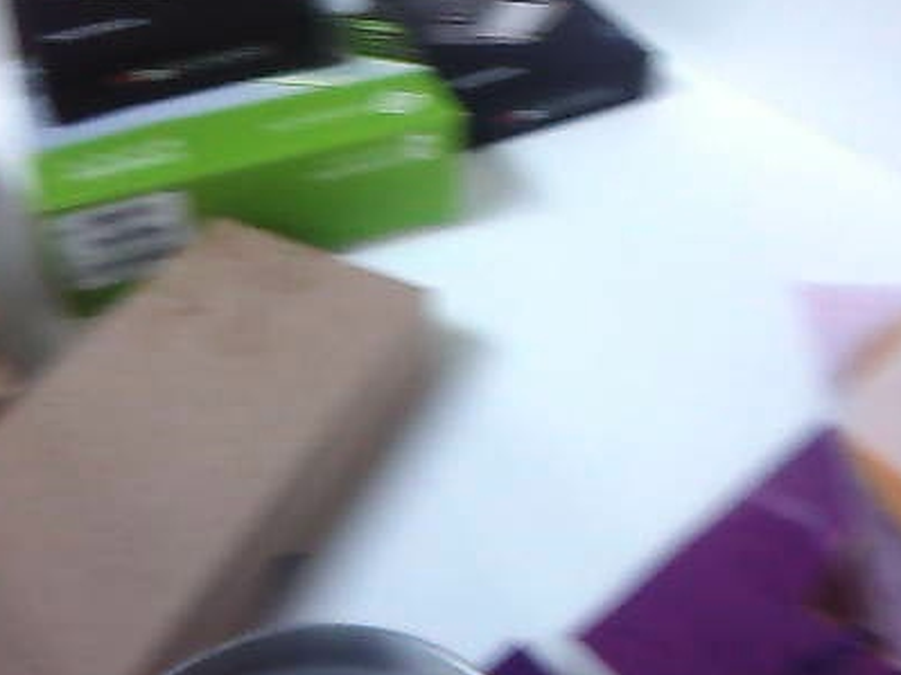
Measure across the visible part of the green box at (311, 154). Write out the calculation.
True size ≈ 13.7 cm
Edges: (40, 223), (460, 117)
Size in pixels = √((460 − 40)² + (223 − 117)²) = 433 px
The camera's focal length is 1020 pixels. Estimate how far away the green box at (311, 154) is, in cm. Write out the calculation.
Distance = focal length × true size / size in pixels = 1020 × 13.7 / 433 = 32.3 cm
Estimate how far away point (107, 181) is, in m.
0.311
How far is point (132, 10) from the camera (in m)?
0.346
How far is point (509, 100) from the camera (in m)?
0.400
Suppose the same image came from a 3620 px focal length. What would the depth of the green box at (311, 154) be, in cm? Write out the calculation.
Distance = focal length × true size / size in pixels = 3620 × 13.7 / 433 = 114.5 cm
